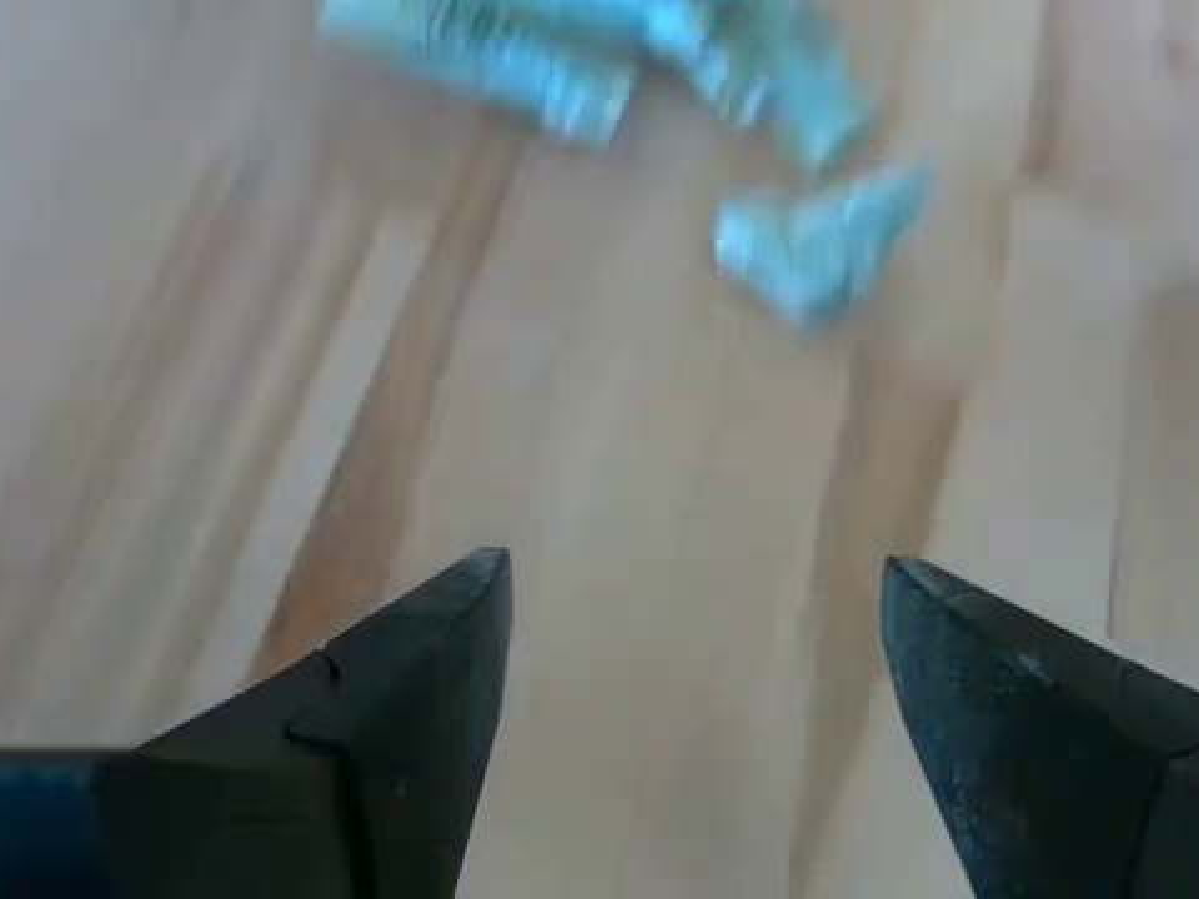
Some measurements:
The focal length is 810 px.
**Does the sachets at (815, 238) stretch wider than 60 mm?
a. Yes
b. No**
b

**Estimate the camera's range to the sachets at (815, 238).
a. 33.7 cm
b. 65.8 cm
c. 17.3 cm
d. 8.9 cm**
c

